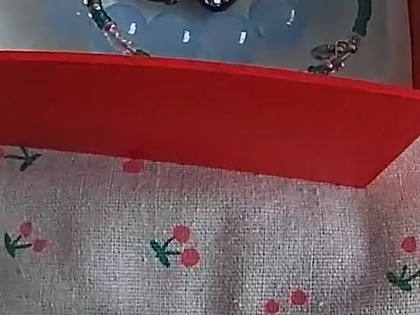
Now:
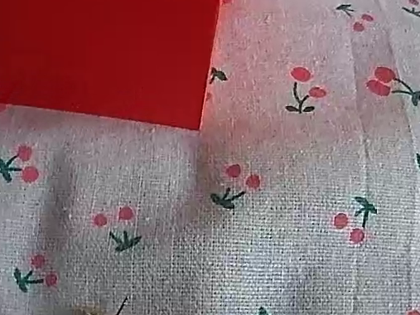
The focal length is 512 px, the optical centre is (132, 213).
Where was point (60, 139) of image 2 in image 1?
[220, 214]
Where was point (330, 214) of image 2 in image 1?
out of view
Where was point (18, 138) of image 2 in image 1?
[172, 216]
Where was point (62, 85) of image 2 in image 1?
[224, 156]
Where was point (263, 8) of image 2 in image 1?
hidden
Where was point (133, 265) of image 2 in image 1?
out of view
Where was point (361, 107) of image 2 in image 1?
out of view
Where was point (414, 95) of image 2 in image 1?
out of view
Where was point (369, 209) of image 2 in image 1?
out of view
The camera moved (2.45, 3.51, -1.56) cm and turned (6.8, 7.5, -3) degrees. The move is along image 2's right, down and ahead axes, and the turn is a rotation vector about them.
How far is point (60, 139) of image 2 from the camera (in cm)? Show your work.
Match in image 1: (220, 214)
Lens distortion: small
With the camera's turn undone = (220, 214) rotated by (-6.8, -7.5, 3) degrees = (151, 278)
Shift in y = 278 - 139 = 139 px
Pixels from centre = 278 - 213 = 65 px
Depth = (focal length × move down - pixels from centre × move ahead) / shift = (512 × 3.51 - 65 × (-1.56)) / 139 = (1797.12 - (-101.4)) / 139 = 1898.52 / 139 = 13.7 cm
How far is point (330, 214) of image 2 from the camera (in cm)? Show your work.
Match in image 1: out of view, so can't triangulate
Depth ≈ 12.5 cm
